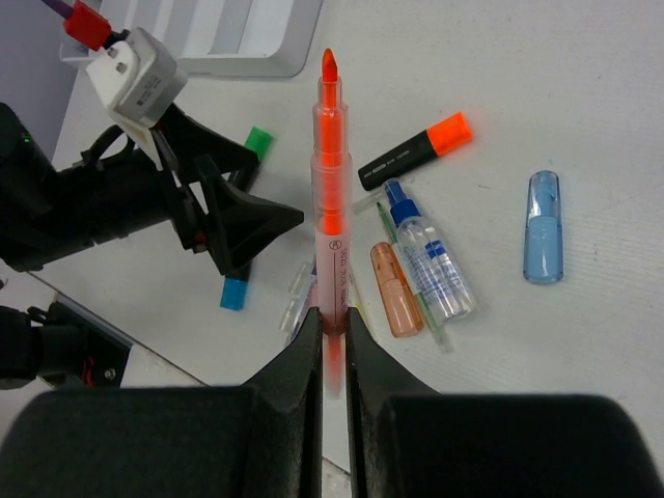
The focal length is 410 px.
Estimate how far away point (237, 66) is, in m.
0.461
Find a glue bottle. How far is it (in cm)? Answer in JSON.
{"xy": [431, 259], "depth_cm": 33.0}
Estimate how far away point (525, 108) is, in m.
0.330
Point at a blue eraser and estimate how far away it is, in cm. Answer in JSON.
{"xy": [544, 241], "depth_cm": 29.9}
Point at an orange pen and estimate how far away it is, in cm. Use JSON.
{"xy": [330, 187], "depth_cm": 10.1}
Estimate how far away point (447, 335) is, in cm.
33.6
